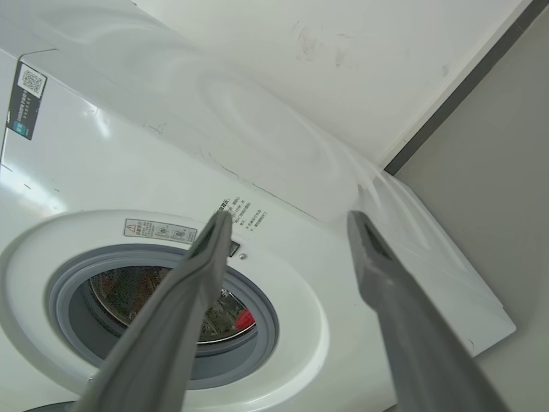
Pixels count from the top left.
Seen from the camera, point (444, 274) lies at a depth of 43.1 cm.
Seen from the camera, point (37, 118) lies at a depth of 26.3 cm.
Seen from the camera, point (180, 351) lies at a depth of 6.8 cm.
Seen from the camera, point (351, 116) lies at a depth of 85.7 cm.
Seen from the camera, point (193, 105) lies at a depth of 36.8 cm.
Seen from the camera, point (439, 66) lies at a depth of 77.3 cm.
